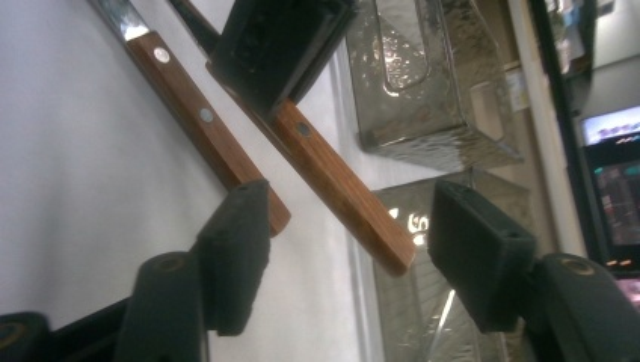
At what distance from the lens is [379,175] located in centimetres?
26.3

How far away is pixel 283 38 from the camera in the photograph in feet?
0.275

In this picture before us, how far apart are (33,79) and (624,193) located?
1981 millimetres

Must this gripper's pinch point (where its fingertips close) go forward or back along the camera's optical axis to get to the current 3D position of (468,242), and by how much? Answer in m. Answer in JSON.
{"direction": "back", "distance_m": 0.035}

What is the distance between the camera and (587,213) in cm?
98.4

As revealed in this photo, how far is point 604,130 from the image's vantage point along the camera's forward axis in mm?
3194

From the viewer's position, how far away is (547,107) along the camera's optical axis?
136.4 cm

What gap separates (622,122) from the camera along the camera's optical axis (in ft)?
10.207

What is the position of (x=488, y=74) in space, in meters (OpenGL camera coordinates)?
(0.222, 0.140, -0.430)

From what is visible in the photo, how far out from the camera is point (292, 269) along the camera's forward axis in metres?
0.170

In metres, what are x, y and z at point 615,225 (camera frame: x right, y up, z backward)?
(1.337, -0.201, -1.474)

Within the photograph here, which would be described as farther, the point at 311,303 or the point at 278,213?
the point at 311,303

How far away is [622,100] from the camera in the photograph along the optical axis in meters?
3.312

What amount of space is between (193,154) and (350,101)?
145 mm

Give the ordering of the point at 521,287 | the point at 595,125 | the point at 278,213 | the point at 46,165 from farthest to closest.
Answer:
1. the point at 595,125
2. the point at 278,213
3. the point at 46,165
4. the point at 521,287

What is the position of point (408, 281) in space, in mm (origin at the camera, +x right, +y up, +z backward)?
(56, -63, -207)

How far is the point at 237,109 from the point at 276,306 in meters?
0.098

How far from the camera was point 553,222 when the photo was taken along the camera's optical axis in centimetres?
134.2

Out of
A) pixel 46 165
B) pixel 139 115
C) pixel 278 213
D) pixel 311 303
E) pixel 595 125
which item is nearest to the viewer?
pixel 46 165

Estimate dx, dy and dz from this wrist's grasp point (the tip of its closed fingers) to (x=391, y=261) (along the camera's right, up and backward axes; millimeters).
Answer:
(16, -21, -1)

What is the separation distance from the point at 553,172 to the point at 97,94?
5.282ft

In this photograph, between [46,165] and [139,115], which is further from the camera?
[139,115]

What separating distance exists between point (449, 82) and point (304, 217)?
0.403ft

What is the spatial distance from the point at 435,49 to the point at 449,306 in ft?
0.524

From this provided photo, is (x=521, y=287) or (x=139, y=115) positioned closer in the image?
(x=521, y=287)

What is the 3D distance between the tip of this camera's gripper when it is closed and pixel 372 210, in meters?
0.010

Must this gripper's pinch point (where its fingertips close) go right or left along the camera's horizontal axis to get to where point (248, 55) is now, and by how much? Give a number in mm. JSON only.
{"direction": "left", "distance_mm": 28}
